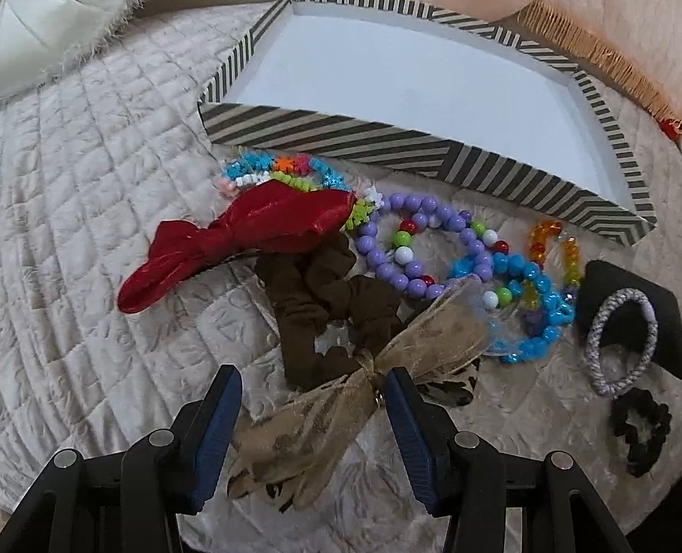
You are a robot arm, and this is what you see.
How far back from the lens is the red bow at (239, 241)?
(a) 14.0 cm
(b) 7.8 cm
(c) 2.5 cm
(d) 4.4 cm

a

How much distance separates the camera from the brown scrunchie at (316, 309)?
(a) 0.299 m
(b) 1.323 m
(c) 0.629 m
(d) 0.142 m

d

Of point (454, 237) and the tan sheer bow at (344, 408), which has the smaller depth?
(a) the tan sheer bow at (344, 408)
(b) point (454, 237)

a

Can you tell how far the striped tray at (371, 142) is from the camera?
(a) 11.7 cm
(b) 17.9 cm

b

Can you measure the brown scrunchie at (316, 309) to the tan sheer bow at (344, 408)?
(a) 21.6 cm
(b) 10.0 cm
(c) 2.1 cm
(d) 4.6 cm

d

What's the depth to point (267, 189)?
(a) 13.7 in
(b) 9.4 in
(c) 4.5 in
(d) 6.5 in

d

